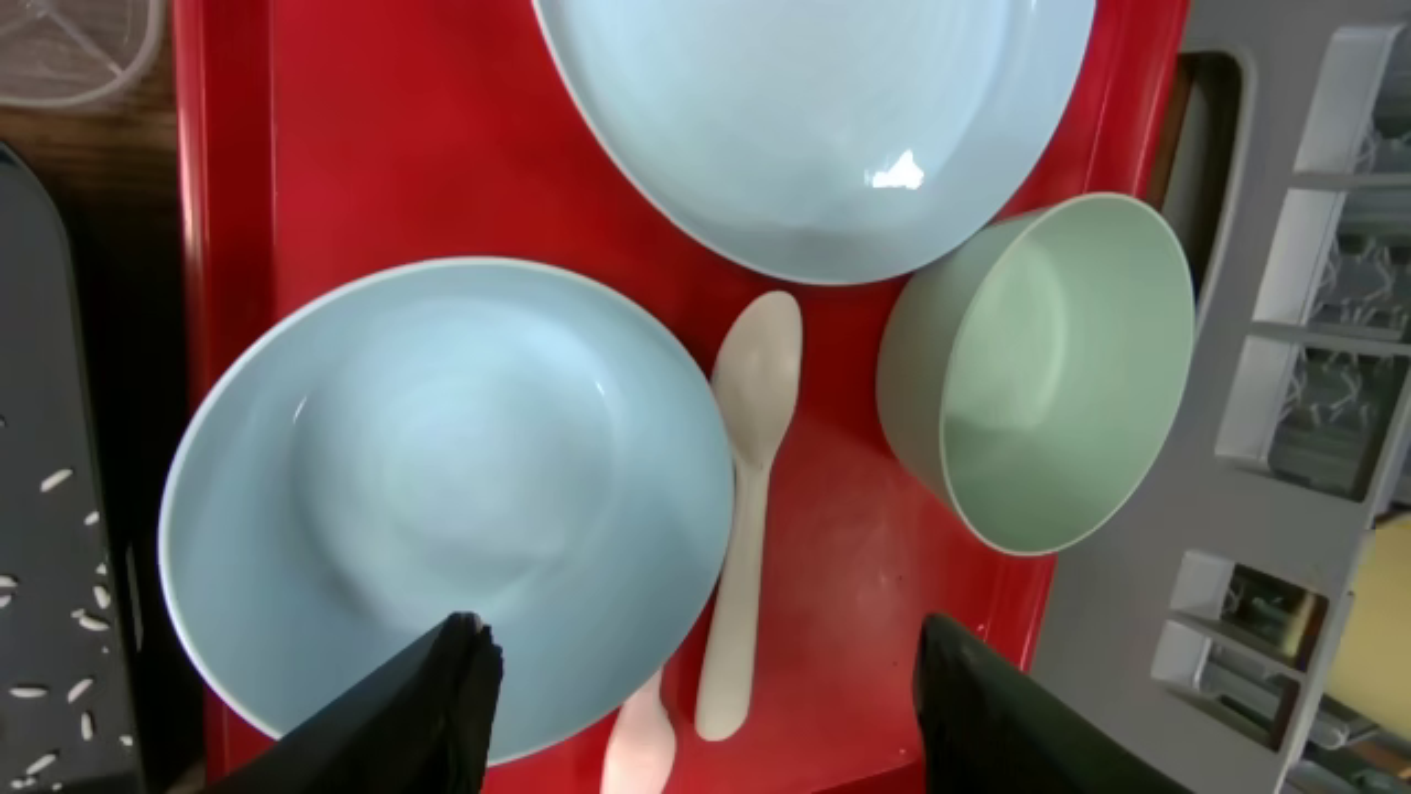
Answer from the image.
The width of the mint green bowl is 118 mm.
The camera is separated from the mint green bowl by 275 mm.
